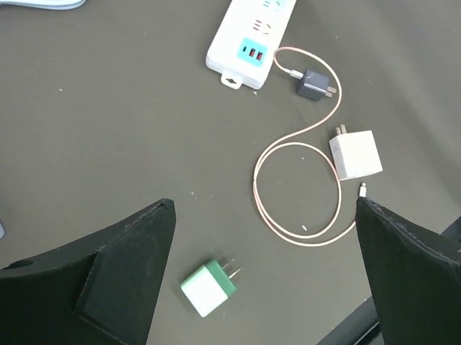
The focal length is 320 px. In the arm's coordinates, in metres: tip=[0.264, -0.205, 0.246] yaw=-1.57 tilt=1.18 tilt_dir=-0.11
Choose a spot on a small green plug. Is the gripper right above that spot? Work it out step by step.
Small green plug: pixel (208, 287)
Going straight down, the gripper lands at: (213, 239)
Offset right in the picture ≈ -0.005 m
Offset up in the picture ≈ -0.050 m
Picture right, in the arm's axes = (cos(yaw), sin(yaw)) = (cos(-1.57), sin(-1.57)) = (0.001, -1.000)
Picture up, in the arm's axes = (-sin(yaw), cos(yaw)) = (1.000, 0.001)
Move = offset right · picture right + offset up · picture up = -0.005 · (0.001, -1.000) + (-0.050) · (1.000, 0.001) = (-0.050, 0.005) m
Goal = tip + move = (0.264, -0.205) + (-0.050, 0.005) = (0.214, -0.200) m
Length of the move = √((-0.050)² + 0.005²) = 0.050 m
Lined up (within 0.02 m)? 0.050 ≥ 0.02, so no
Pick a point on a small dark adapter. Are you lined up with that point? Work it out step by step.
Small dark adapter: pixel (313, 84)
Going straight down, the gripper lands at: (213, 239)
Offset right in the picture ≈ 0.117 m
Offset up in the picture ≈ 0.199 m
Picture right, in the arm's axes = (cos(yaw), sin(yaw)) = (cos(-1.57), sin(-1.57)) = (0.001, -1.000)
Picture up, in the arm's axes = (-sin(yaw), cos(yaw)) = (1.000, 0.001)
Move = offset right · picture right + offset up · picture up = 0.117 · (0.001, -1.000) + 0.199 · (1.000, 0.001) = (0.199, -0.117) m
Goal = tip + move = (0.264, -0.205) + (0.199, -0.117) = (0.463, -0.322) m
Length of the move = √(0.199² + (-0.117)²) = 0.231 m
Lined up (within 0.02 m)? 0.231 ≥ 0.02, so no
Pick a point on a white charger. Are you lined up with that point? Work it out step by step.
White charger: pixel (356, 154)
Going straight down, the gripper lands at: (213, 239)
Offset right in the picture ≈ 0.175 m
Offset up in the picture ≈ 0.108 m
Picture right, in the arm's axes = (cos(yaw), sin(yaw)) = (cos(-1.57), sin(-1.57)) = (0.001, -1.000)
Picture up, in the arm's axes = (-sin(yaw), cos(yaw)) = (1.000, 0.001)
Move = offset right · picture right + offset up · picture up = 0.175 · (0.001, -1.000) + 0.108 · (1.000, 0.001) = (0.108, -0.175) m
Goal = tip + move = (0.264, -0.205) + (0.108, -0.175) = (0.372, -0.380) m
Length of the move = √(0.108² + (-0.175)²) = 0.206 m
Lined up (within 0.02 m)? 0.206 ≥ 0.02, so no
